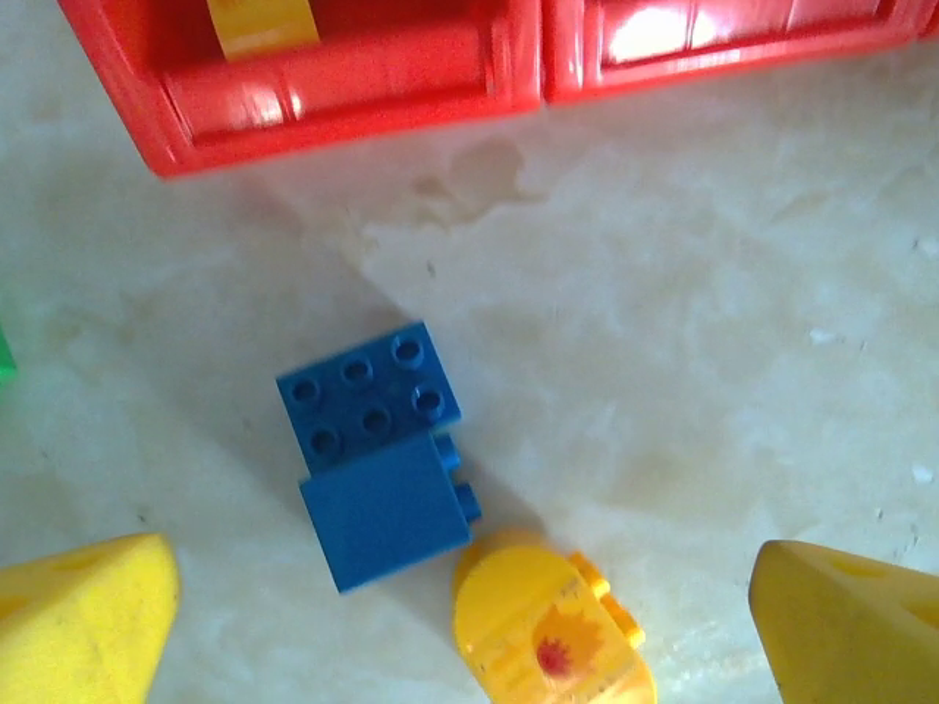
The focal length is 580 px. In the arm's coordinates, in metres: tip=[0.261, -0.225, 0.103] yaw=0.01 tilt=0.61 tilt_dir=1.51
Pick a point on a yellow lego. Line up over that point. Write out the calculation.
Yellow lego: at (550, 638)
Spot straight below the gripper: (451, 520)
Error right in the picture: about 0.025 m
Error up in the picture: about -0.029 m
Picture right, in the arm's axes = (cos(yaw), sin(yaw)) = (cos(0.01), sin(0.01)) = (1.000, 0.010)
Picture up, in the arm's axes = (-sin(yaw), cos(yaw)) = (-0.010, 1.000)
Move = error right * picture right + error up * picture up = 0.025 * (1.000, 0.010) + (-0.029) * (-0.010, 1.000) = (0.025, -0.029) m
Target = tip + move = (0.261, -0.225) + (0.025, -0.029) = (0.286, -0.254) m
Distance to move = sqrt(0.025^2 + (-0.029)^2) = 0.038 m
Already lined up (within 0.02 m)? 0.038 >= 0.02, so no
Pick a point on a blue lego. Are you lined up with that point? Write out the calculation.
Blue lego: at (374, 456)
Spot straight below the gripper: (451, 520)
Error right in the picture: about -0.022 m
Error up in the picture: about 0.016 m
Picture right, in the arm's axes = (cos(yaw), sin(yaw)) = (cos(0.01), sin(0.01)) = (1.000, 0.010)
Picture up, in the arm's axes = (-sin(yaw), cos(yaw)) = (-0.010, 1.000)
Move = error right * picture right + error up * picture up = -0.022 * (1.000, 0.010) + 0.016 * (-0.010, 1.000) = (-0.022, 0.016) m
Target = tip + move = (0.261, -0.225) + (-0.022, 0.016) = (0.239, -0.209) m
Distance to move = sqrt((-0.022)^2 + 0.016^2) = 0.027 m
Lined up (within 0.02 m)? 0.027 >= 0.02, so no
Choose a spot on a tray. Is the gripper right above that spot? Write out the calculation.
Tray: at (324, 88)
Spot straight below the gripper: (451, 520)
Error right in the picture: about -0.039 m
Error up in the picture: about 0.120 m
Picture right, in the arm's axes = (cos(yaw), sin(yaw)) = (cos(0.01), sin(0.01)) = (1.000, 0.010)
Picture up, in the arm's axes = (-sin(yaw), cos(yaw)) = (-0.010, 1.000)
Move = error right * picture right + error up * picture up = -0.039 * (1.000, 0.010) + 0.120 * (-0.010, 1.000) = (-0.040, 0.120) m
Target = tip + move = (0.261, -0.225) + (-0.040, 0.120) = (0.221, -0.105) m
Distance to move = sqrt((-0.040)^2 + 0.120^2) = 0.126 m
Lined up (within 0.02 m)? 0.126 >= 0.02, so no
